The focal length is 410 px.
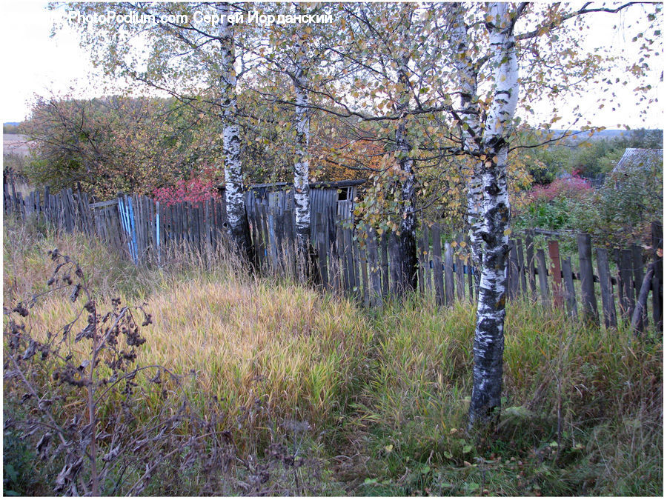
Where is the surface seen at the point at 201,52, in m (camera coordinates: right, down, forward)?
(-2.03, -3.03, 6.32)

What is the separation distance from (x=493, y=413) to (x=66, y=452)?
9.07ft

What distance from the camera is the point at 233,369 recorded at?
128 inches

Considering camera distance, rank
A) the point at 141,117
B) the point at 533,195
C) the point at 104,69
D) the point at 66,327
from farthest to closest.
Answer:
the point at 533,195
the point at 141,117
the point at 104,69
the point at 66,327

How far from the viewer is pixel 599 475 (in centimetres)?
236

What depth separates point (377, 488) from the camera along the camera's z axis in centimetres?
252

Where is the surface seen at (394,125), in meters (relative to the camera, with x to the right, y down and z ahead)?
(0.43, -0.88, 2.92)

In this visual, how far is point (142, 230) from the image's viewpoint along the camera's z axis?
8070mm

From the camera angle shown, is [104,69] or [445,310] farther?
[104,69]

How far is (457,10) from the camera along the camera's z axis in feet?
10.2

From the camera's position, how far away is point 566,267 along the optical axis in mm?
3873

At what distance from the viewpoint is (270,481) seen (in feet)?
8.12

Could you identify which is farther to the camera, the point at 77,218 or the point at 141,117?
the point at 141,117

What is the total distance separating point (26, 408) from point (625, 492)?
3.70 m

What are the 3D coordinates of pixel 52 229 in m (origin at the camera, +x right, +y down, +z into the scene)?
(-6.32, -0.47, 9.29)

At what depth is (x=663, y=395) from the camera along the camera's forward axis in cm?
264

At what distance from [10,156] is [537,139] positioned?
25628 mm

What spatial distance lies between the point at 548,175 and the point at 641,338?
56.1 feet

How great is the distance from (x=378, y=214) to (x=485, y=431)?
1728mm

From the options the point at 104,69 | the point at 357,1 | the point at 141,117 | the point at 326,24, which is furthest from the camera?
the point at 141,117

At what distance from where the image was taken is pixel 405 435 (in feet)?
9.27

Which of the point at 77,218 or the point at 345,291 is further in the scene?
the point at 77,218

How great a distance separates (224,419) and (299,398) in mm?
579
